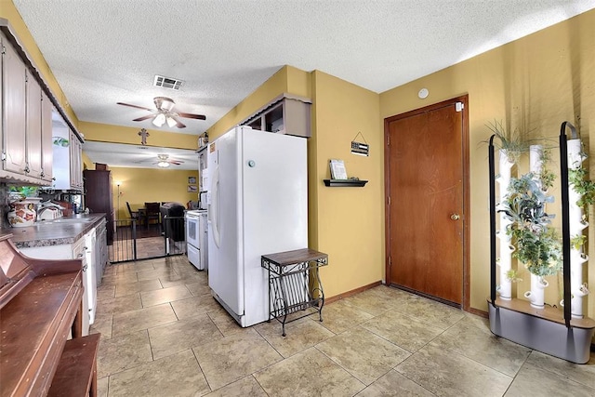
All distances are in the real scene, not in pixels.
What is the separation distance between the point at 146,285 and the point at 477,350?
3.86m

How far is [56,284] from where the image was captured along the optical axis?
3.77 ft

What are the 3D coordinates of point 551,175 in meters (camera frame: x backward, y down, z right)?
(-2.12, -0.20, 2.16)

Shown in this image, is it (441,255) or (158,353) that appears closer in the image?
(158,353)

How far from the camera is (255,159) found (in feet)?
8.09

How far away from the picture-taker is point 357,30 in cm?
225

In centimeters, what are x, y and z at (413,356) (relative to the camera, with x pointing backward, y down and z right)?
(-197, 125, 91)

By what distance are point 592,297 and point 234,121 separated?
4.58 meters

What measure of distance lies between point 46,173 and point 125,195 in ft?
31.4

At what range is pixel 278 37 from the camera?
2.34 m

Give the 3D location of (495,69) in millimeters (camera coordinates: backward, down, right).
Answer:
(-2525, -1308, 2000)

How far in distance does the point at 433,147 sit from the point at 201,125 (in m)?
4.25

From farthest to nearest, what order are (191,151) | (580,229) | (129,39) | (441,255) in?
(191,151), (441,255), (129,39), (580,229)

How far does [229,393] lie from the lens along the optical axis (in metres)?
1.60

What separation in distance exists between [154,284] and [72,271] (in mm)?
2520

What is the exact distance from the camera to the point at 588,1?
193 centimetres

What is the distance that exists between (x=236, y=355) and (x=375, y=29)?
3021 millimetres

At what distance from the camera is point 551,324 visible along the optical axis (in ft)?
6.40

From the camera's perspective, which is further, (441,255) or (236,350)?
(441,255)

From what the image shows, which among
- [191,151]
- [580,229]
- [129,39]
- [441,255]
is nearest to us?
[580,229]

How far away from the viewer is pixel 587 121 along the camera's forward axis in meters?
2.05

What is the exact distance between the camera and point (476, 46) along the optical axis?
250 centimetres
